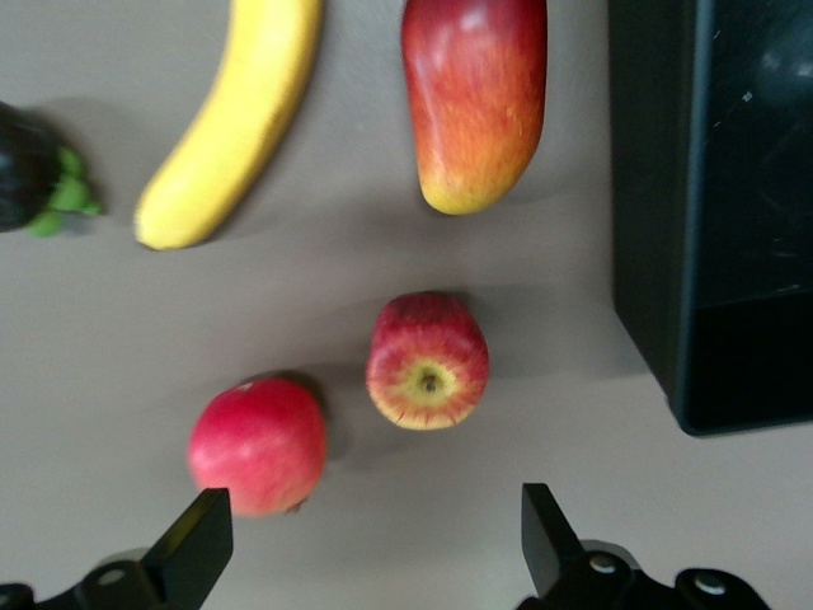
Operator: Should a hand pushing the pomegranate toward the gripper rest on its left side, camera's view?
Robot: yes
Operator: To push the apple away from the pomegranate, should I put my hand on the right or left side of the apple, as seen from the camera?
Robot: left
